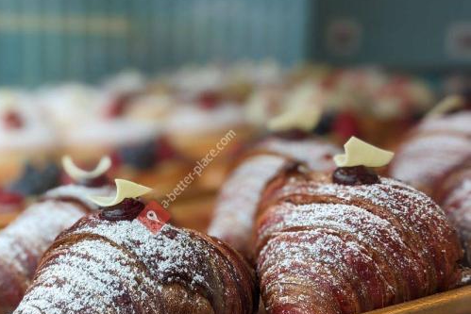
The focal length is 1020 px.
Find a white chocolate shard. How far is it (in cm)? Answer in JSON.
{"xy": [121, 193], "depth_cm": 50.1}
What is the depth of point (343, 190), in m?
0.530
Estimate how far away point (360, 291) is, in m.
0.496
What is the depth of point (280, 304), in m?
0.501
